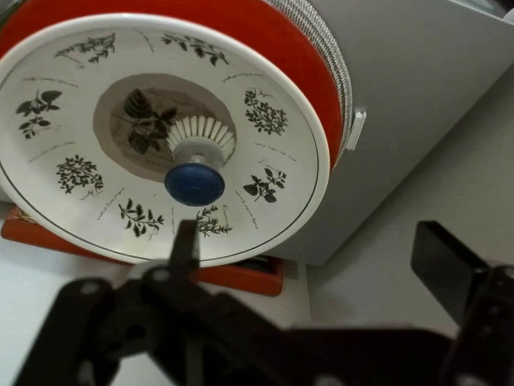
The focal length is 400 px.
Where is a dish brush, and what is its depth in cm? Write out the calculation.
Location: (194, 183)
Edges: (188, 205), (206, 117)
Apparent size = √((206 - 188)² + (205 - 117)²) = 90 px
Real size ≈ 9.0 cm
Distance = focal length · real size / apparent size = 400 · 9.0 / 90 = 40.0 cm
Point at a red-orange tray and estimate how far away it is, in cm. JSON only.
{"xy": [242, 279], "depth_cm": 61.8}
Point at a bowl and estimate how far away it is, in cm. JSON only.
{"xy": [13, 172], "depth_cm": 40.6}
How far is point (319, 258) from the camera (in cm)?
62.7
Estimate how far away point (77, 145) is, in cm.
43.5
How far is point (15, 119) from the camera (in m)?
0.38
